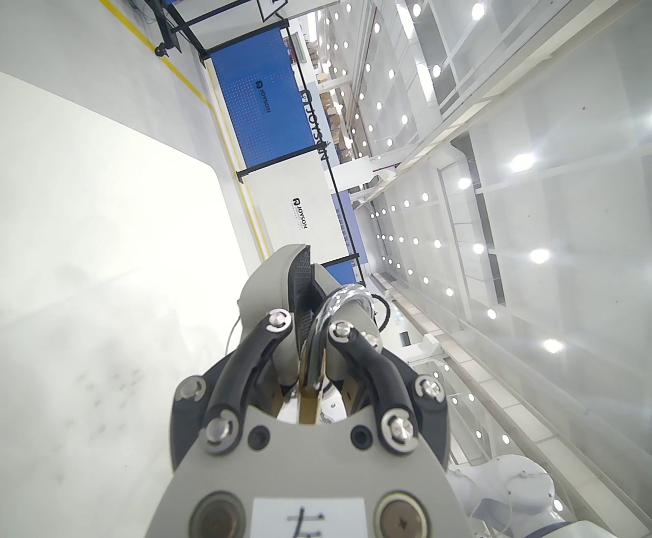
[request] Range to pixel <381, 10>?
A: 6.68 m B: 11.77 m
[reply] A
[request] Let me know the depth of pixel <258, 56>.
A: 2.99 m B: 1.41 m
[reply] A
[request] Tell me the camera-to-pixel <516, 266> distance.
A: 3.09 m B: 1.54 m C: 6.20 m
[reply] C
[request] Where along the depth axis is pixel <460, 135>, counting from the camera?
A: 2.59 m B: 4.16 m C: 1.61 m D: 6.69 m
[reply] D
